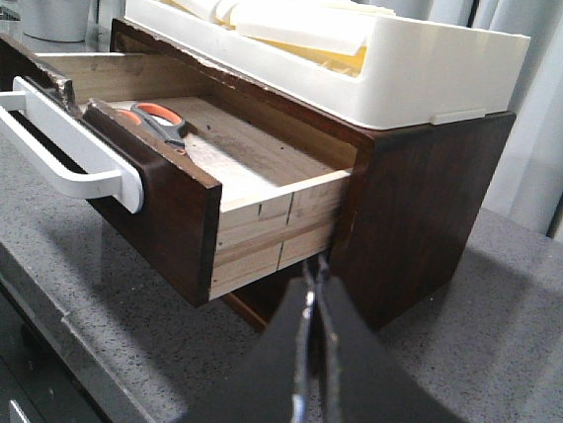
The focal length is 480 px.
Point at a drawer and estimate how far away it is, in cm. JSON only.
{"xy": [233, 211], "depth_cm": 26.7}
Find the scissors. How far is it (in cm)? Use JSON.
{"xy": [145, 114], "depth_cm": 46.2}
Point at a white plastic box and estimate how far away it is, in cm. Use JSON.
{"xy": [429, 72], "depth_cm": 34.9}
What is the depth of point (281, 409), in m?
0.07
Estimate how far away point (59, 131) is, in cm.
34.1
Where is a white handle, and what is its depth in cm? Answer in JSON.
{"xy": [113, 176], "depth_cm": 29.0}
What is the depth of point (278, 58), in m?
0.37
